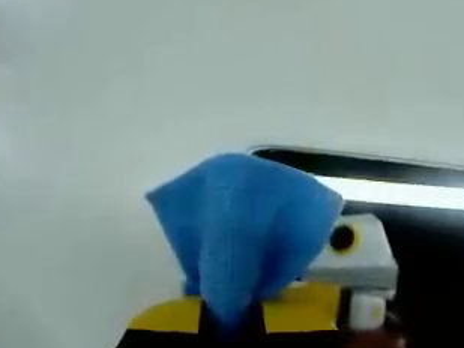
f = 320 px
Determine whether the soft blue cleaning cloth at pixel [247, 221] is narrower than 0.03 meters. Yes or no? No.
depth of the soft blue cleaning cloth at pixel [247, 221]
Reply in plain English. Measured from the camera, the soft blue cleaning cloth at pixel [247, 221] is 4.1 inches away.
